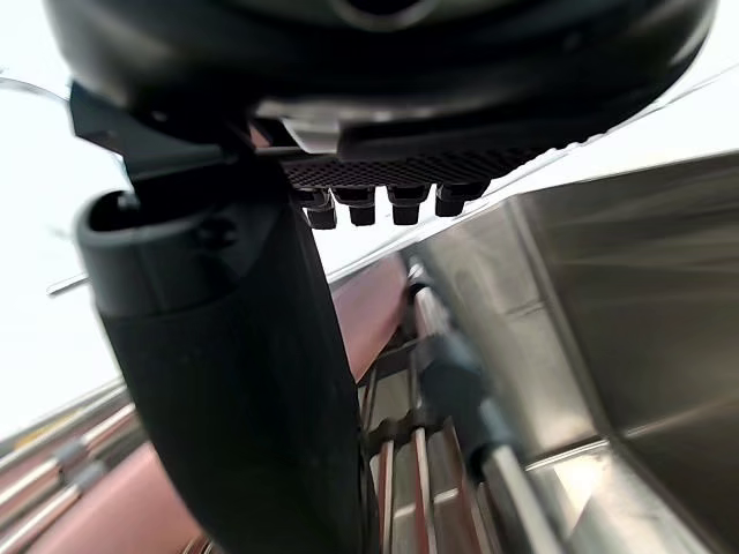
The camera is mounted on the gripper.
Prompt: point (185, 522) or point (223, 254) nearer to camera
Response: The closer one is point (223, 254).

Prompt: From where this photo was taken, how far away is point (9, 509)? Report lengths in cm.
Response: Roughly 8.9 centimeters from the viewpoint.

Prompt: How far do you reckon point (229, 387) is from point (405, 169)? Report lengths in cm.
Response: Looks like 5.5 centimeters.

